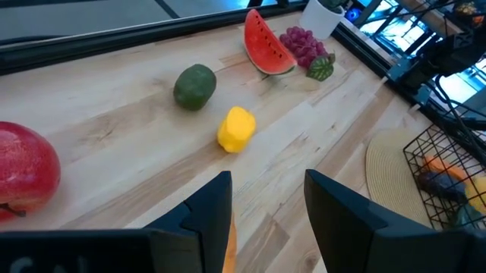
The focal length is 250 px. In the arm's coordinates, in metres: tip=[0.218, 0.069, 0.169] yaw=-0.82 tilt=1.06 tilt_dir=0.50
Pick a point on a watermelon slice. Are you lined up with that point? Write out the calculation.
Watermelon slice: pixel (266, 41)
Where the gripper would land, going straight down: (182, 261)
Gap right in the picture ≈ 0.083 m
Gap up in the picture ≈ 0.360 m
Picture right, in the arm's axes = (cos(yaw), sin(yaw)) = (cos(-0.82), sin(-0.82)) = (0.682, -0.731)
Picture up, in the arm's axes = (-sin(yaw), cos(yaw)) = (0.731, 0.682)
Move = gap right · picture right + gap up · picture up = 0.083 · (0.682, -0.731) + 0.360 · (0.731, 0.682) = (0.320, 0.185) m
Target = tip + move = (0.218, 0.069) + (0.320, 0.185) = (0.538, 0.254) m
Distance to move = √(0.320² + 0.185²) = 0.370 m
Lined up (within 0.02 m)? 0.370 ≥ 0.02, so no
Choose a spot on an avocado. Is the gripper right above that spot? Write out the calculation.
Avocado: pixel (195, 85)
Where the gripper would land, going straight down: (182, 261)
Gap right in the picture ≈ -0.024 m (as if seen from straight overhead; perspective puts the point's pixel right of the landing spot)
Gap up in the picture ≈ 0.204 m
Picture right, in the arm's axes = (cos(yaw), sin(yaw)) = (cos(-0.82), sin(-0.82)) = (0.682, -0.731)
Picture up, in the arm's axes = (-sin(yaw), cos(yaw)) = (0.731, 0.682)
Move = gap right · picture right + gap up · picture up = -0.024 · (0.682, -0.731) + 0.204 · (0.731, 0.682) = (0.133, 0.157) m
Target = tip + move = (0.218, 0.069) + (0.133, 0.157) = (0.351, 0.226) m
Distance to move = √(0.133² + 0.157²) = 0.206 m
Lined up (within 0.02 m)? 0.206 ≥ 0.02, so no
